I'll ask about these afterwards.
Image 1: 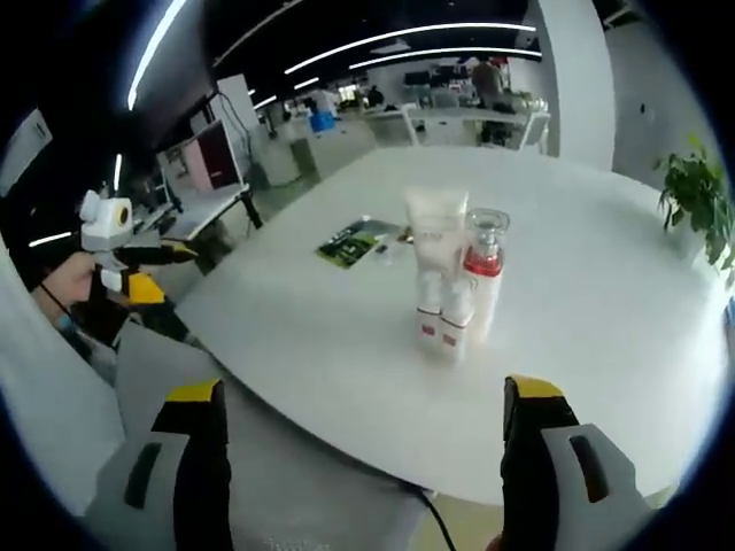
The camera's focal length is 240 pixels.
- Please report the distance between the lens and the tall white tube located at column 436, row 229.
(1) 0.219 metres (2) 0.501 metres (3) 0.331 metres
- (1)
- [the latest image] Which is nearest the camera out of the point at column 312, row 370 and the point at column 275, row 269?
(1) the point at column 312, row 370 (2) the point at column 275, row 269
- (1)
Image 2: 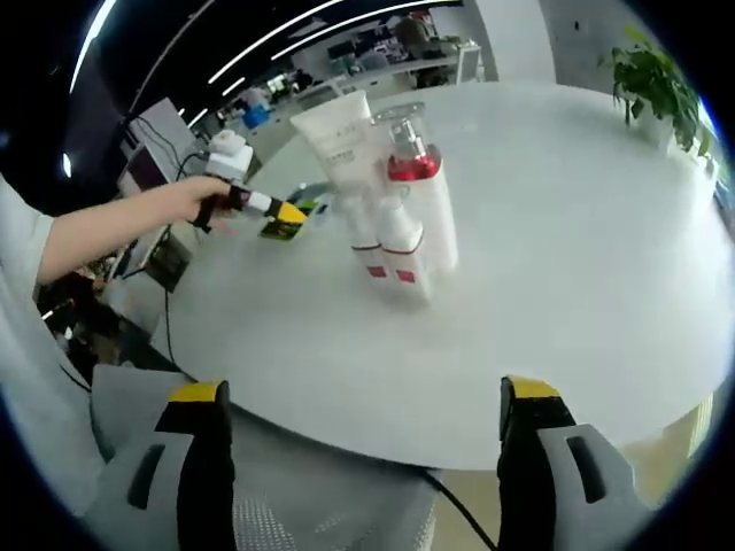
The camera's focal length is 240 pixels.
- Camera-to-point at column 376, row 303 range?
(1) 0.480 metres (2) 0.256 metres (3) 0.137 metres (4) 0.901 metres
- (2)
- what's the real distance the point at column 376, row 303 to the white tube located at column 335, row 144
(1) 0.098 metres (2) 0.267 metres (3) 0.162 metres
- (3)
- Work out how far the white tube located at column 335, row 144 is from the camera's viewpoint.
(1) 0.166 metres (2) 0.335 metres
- (1)
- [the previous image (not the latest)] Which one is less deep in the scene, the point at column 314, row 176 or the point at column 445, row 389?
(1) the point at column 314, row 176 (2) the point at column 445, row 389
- (2)
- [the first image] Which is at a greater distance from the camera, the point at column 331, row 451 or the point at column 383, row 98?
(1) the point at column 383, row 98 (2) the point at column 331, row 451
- (1)
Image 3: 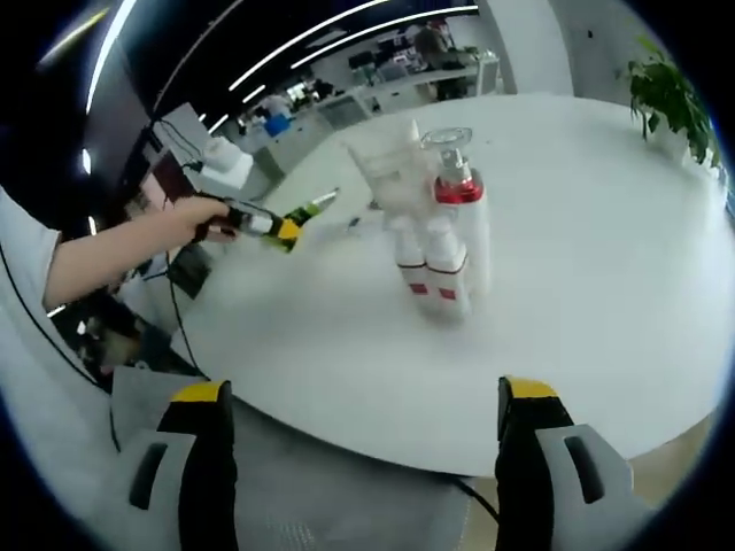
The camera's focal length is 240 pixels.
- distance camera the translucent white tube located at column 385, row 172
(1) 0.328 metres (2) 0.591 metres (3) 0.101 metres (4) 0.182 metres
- (4)
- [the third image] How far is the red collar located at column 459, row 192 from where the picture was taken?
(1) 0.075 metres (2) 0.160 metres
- (2)
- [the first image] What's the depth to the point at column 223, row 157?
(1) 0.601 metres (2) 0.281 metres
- (1)
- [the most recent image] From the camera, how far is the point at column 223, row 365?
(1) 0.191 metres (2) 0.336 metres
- (2)
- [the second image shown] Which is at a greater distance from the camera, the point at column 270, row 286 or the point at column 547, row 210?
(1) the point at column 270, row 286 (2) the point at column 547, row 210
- (1)
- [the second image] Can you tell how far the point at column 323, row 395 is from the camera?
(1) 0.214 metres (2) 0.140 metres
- (1)
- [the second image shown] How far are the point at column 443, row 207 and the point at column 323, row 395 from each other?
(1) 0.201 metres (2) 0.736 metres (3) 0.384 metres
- (1)
